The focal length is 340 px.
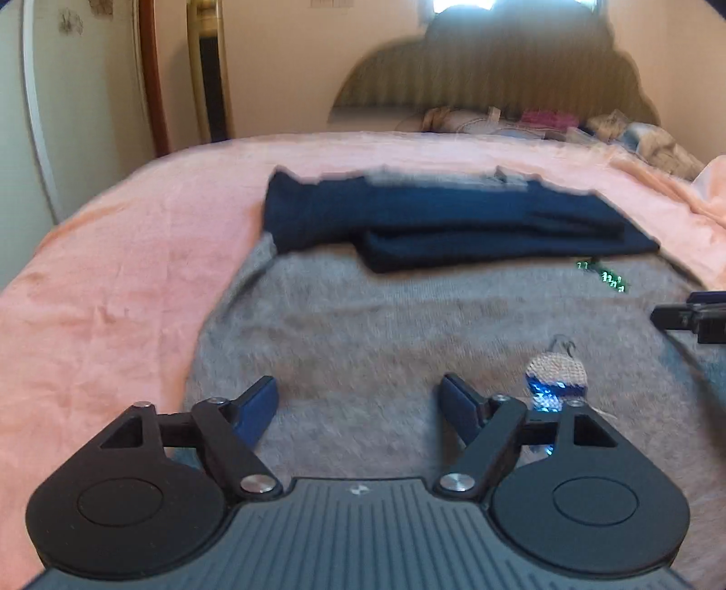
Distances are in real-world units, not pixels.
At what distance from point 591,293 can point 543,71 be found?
1599 millimetres

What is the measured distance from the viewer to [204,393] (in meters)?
0.144

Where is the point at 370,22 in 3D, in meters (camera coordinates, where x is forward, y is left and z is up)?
(1.010, -0.052, 1.116)

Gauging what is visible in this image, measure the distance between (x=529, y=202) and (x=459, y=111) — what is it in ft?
3.764

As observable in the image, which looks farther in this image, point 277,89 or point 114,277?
point 277,89

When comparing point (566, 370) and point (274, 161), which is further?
point (274, 161)

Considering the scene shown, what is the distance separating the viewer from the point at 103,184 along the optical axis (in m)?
0.817

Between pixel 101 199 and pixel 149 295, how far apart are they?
1.137ft

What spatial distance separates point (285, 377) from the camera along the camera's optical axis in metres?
0.154

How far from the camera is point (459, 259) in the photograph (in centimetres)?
22.7

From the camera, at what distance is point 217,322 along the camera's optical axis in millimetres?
181

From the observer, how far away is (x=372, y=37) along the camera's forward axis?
105.2 centimetres

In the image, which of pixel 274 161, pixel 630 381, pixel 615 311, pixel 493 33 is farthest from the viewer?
pixel 493 33

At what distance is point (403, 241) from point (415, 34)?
135.5 centimetres

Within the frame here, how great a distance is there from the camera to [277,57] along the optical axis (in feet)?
3.444

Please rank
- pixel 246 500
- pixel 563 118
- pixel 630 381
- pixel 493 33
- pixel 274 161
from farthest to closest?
pixel 563 118, pixel 493 33, pixel 274 161, pixel 630 381, pixel 246 500

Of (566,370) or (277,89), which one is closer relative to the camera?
(566,370)

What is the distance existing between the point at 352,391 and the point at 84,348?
0.573 ft

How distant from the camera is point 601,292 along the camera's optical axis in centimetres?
20.3

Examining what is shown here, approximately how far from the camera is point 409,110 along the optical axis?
1250mm

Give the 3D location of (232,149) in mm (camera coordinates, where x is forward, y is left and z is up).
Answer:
(583, 245, 299)

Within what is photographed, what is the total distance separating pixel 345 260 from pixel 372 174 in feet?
0.688

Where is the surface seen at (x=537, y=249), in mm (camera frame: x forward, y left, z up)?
(237, -140, 42)
